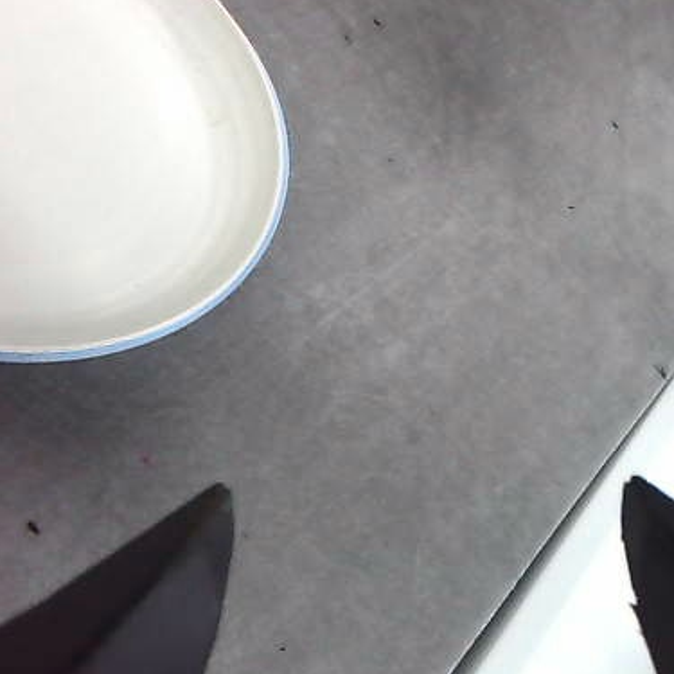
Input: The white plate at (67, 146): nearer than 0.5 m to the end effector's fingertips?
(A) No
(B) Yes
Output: (B) Yes
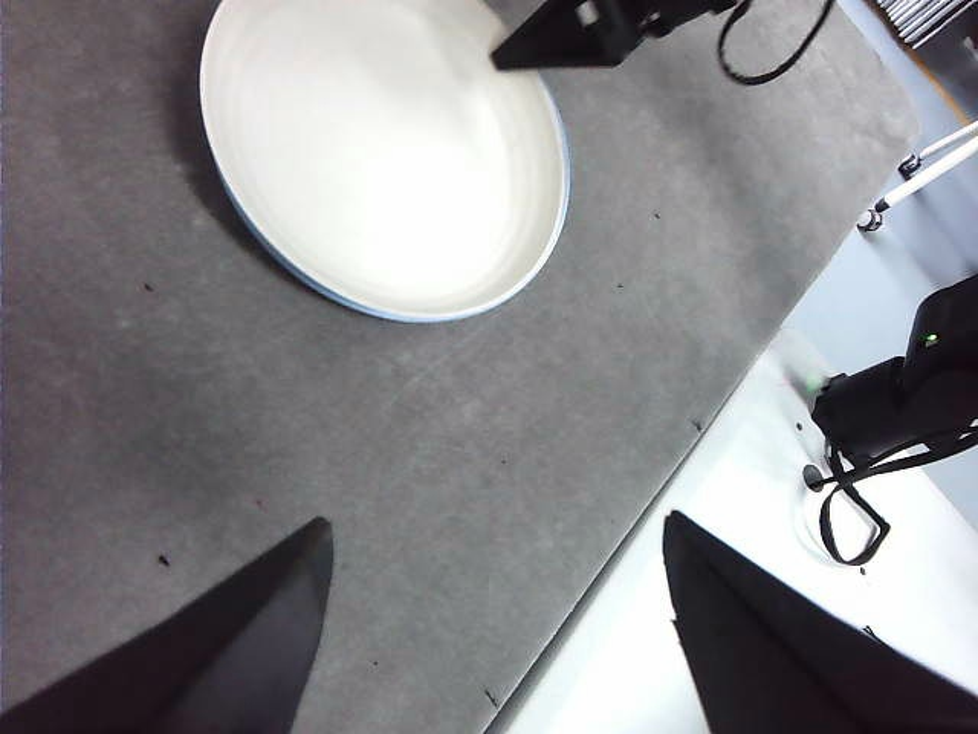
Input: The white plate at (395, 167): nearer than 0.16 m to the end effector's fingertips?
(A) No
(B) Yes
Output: (A) No
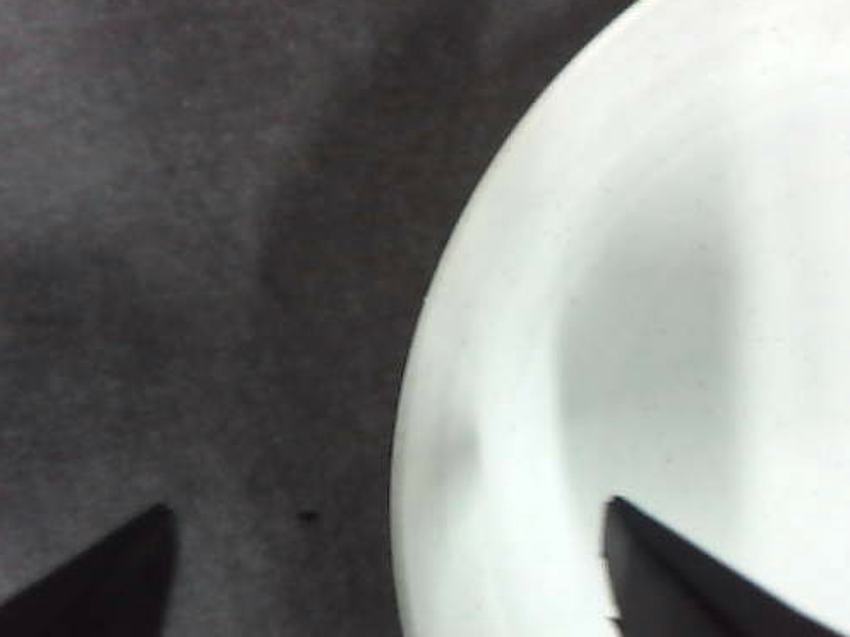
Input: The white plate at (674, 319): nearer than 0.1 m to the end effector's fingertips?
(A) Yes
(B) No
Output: (A) Yes
